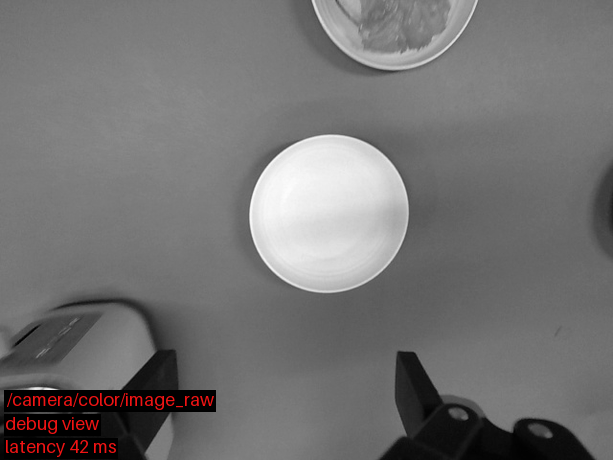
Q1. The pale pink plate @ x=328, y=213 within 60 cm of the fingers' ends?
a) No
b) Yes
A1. b)

